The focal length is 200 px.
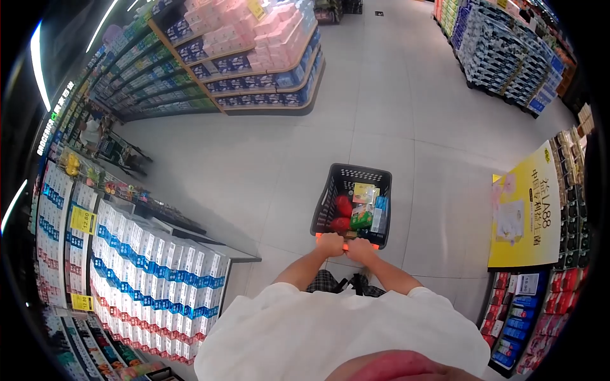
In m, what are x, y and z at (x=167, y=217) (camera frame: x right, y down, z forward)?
(-1.056, 0.304, 1.293)

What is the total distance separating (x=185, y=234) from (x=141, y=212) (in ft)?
1.309

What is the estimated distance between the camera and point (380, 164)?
1642mm

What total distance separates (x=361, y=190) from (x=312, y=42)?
1488mm

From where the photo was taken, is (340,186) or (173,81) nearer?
(340,186)

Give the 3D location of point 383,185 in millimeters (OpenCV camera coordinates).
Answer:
(532, 37, 1165)

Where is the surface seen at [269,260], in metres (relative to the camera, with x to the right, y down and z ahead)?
(-0.246, 0.673, 1.519)

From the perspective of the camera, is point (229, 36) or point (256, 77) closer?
point (229, 36)

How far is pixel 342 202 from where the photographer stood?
121.9 cm

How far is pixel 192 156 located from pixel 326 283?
2.090 metres

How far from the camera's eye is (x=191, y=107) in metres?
2.397

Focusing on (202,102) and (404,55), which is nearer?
(404,55)

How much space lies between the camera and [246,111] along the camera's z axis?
213.6 centimetres

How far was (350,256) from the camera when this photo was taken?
64.3cm

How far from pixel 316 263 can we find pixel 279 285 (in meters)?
0.186

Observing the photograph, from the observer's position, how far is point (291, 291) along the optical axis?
34.6 cm

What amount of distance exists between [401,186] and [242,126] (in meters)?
1.729

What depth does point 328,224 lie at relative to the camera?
1.263 meters

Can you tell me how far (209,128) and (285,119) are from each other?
36.88 inches

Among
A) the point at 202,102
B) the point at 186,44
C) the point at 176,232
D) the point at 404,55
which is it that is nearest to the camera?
the point at 176,232

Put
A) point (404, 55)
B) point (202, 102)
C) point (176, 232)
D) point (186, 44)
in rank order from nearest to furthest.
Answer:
point (176, 232) < point (186, 44) < point (404, 55) < point (202, 102)

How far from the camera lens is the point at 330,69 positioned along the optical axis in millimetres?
2059

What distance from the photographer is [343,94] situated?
1.938 meters
